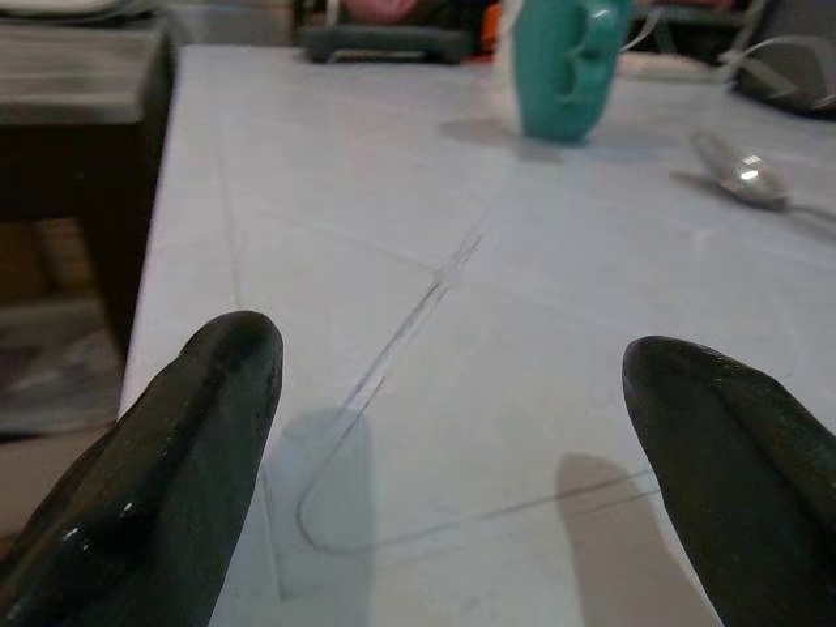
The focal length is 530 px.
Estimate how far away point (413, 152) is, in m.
0.31
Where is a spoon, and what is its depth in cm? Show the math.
Position in the image: (741, 173)
Edge pixels: (695, 150), (788, 198)
Size in pixels = √((788 - 695)² + (198 - 150)²) = 105 px
True size ≈ 5.6 cm
Distance from the camera = focal length × true size / size in pixels = 530 × 5.6 / 105 = 28.3 cm
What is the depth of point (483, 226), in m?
0.23
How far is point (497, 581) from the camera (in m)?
0.10
